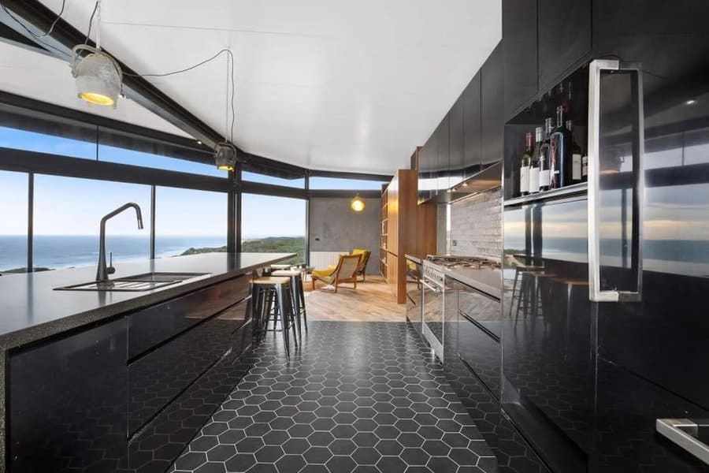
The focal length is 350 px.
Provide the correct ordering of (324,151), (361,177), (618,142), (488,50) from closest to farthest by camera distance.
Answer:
1. (618,142)
2. (488,50)
3. (324,151)
4. (361,177)

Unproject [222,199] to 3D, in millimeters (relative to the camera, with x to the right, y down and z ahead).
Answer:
(-2581, -717, 6852)

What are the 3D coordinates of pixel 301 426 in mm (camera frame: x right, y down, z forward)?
(-325, 1157, 2139)

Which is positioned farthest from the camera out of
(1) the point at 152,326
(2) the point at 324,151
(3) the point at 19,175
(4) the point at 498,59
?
(2) the point at 324,151

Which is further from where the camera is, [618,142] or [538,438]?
[538,438]

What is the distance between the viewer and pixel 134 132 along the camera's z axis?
5281mm

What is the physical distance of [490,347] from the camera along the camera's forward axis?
6.12 feet

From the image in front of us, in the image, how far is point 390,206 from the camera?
6777 millimetres

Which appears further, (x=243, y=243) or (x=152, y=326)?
(x=243, y=243)

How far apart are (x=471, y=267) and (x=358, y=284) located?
5424 millimetres

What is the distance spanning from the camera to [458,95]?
12.7ft

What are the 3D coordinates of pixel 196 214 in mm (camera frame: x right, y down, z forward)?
(-2875, -394, 6375)

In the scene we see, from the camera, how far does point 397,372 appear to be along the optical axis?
2.99 m

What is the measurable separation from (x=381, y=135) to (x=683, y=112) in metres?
5.13

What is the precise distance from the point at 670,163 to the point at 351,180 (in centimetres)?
884

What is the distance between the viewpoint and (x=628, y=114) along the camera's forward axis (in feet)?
2.97

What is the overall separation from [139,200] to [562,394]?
19.7 feet

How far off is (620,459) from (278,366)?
2638 mm

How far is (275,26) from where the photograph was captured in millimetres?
2680

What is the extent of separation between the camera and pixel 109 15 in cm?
261

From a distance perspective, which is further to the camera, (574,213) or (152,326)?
(152,326)

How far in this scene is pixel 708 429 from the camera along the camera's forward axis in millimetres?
729

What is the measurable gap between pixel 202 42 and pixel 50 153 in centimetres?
293
